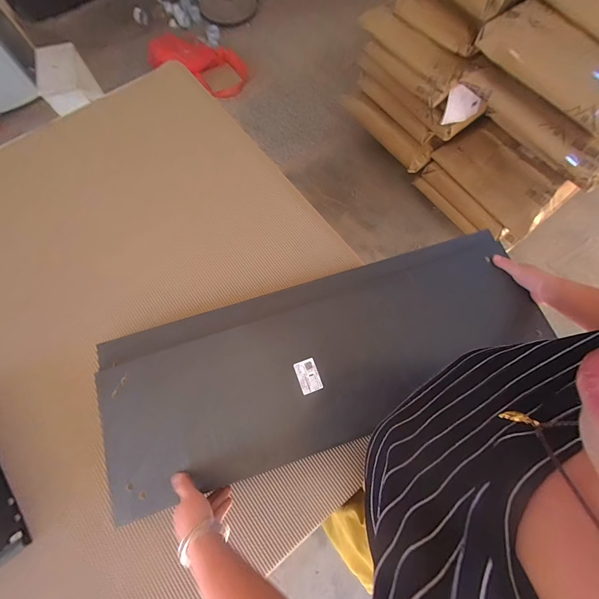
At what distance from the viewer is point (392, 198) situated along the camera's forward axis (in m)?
1.59

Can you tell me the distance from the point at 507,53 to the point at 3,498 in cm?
167.1

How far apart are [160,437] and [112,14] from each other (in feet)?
7.35

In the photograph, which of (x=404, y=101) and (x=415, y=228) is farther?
(x=415, y=228)

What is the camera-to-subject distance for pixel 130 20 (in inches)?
64.51

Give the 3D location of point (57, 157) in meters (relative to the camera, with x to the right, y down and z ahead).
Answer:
(-0.609, -0.359, 0.699)

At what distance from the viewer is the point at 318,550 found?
118.1cm

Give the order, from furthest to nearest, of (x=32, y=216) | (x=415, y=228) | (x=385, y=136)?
(x=415, y=228), (x=385, y=136), (x=32, y=216)

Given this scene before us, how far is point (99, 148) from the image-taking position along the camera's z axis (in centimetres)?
71.6

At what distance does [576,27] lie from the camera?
30.12 inches

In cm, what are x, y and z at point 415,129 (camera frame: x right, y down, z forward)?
(54.7, -80.4, 131.0)

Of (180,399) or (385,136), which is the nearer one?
(180,399)

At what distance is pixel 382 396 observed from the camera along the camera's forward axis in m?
0.51

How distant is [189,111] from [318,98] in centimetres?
139.7

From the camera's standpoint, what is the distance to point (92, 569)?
610mm

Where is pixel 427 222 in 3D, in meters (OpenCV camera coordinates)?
(0.719, -0.433, 1.561)

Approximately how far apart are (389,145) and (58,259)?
57.25 inches

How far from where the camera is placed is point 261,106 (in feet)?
5.54

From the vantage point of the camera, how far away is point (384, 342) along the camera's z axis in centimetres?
56.6

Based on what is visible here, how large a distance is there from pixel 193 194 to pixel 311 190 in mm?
946

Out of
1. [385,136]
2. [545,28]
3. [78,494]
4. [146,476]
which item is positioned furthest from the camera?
[385,136]

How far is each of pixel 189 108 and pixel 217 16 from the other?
6.303 ft

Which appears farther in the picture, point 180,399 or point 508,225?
point 508,225
